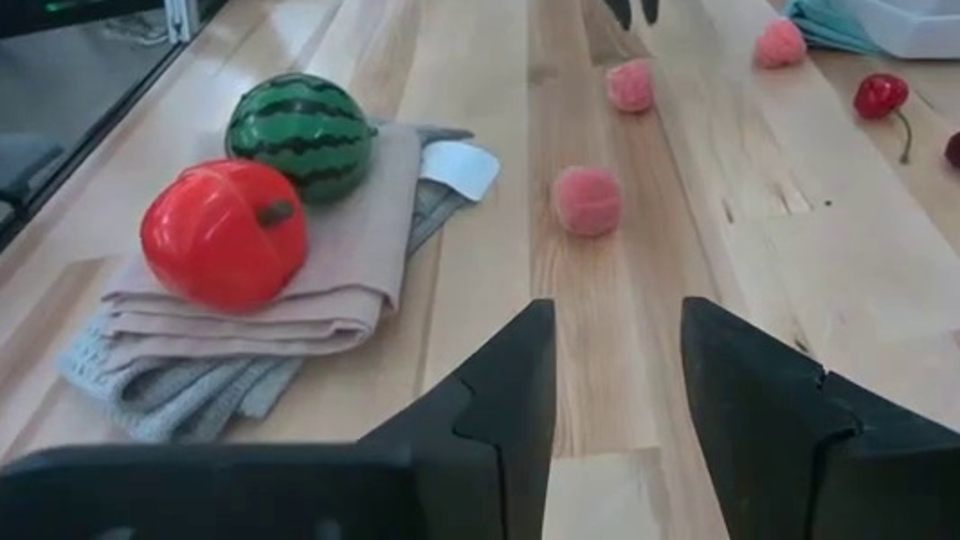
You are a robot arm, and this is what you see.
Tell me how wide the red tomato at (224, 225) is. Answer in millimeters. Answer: approximately 59 millimeters
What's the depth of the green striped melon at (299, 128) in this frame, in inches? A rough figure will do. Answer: approximately 10 inches
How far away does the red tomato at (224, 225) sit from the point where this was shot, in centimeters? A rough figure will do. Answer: approximately 21 centimeters
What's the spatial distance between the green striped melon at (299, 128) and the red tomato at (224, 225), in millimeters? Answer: approximately 56 millimeters
